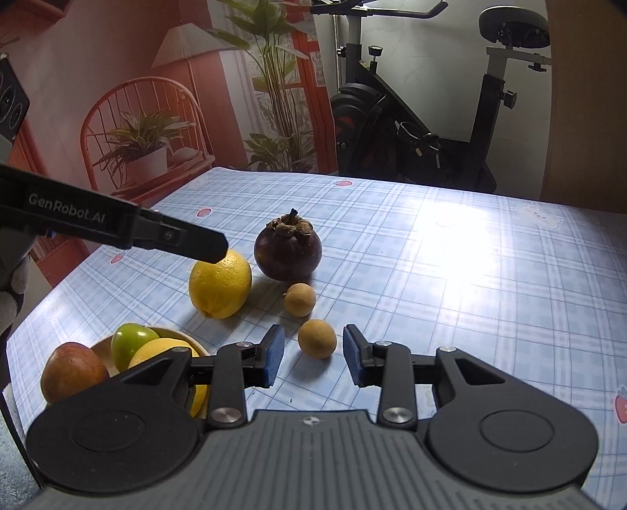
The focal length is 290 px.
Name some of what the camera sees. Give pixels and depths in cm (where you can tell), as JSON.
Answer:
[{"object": "yellow bowl", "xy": [200, 346]}, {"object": "yellow citrus", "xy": [164, 348]}, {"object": "mangosteen", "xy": [288, 249], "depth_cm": 24.8}, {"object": "green fruit", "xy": [131, 340], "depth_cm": 18.3}, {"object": "checked tabletop", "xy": [470, 274], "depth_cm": 25.6}, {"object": "reddish fruit", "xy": [72, 371], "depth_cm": 15.3}]

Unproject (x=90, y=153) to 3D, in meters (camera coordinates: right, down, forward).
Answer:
(-0.660, -0.326, 0.642)

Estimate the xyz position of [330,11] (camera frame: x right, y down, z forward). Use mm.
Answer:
(58, -838, 711)

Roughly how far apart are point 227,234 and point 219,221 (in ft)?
0.15

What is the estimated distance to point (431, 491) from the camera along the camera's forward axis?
0.04m

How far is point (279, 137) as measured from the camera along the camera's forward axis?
1002mm

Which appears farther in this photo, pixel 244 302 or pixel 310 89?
pixel 310 89

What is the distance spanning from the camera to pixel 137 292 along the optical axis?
0.988 ft

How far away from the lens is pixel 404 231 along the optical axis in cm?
32.6

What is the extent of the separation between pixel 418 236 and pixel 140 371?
0.30 meters

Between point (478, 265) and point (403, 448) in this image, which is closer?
point (403, 448)

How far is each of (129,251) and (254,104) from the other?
0.73 meters

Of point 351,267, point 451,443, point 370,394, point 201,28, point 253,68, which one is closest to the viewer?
point 451,443

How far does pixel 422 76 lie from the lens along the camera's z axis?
3.374 ft

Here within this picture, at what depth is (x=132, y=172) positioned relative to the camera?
2.475 ft

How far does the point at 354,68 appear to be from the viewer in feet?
3.19

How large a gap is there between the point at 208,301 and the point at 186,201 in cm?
34.0

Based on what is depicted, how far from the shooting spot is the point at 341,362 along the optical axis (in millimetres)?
205
